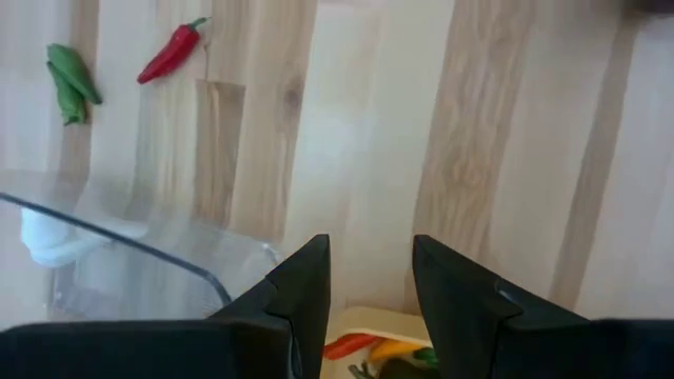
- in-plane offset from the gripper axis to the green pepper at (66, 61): Left: 221 mm, up: 62 mm
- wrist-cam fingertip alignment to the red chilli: Left: 131 mm, up: 64 mm
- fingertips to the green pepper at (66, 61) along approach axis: 181 mm
